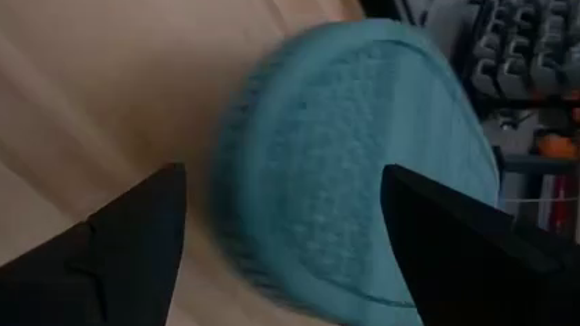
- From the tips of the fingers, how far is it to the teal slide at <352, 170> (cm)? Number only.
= 2.8
